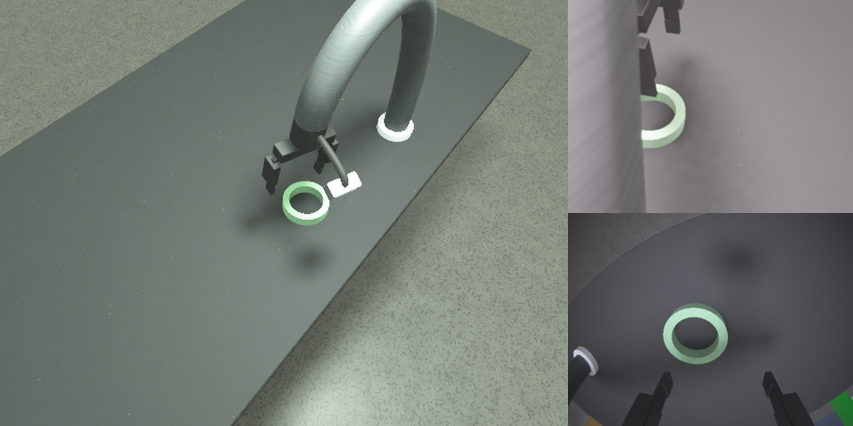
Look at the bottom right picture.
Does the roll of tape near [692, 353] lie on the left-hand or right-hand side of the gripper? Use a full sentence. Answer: For alignment with the roll of tape near [692, 353], the direction of travel is left.
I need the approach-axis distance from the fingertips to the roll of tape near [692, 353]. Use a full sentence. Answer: The roll of tape near [692, 353] lies ahead of the gripper tips, along the gripper axis, by 8.8 cm.
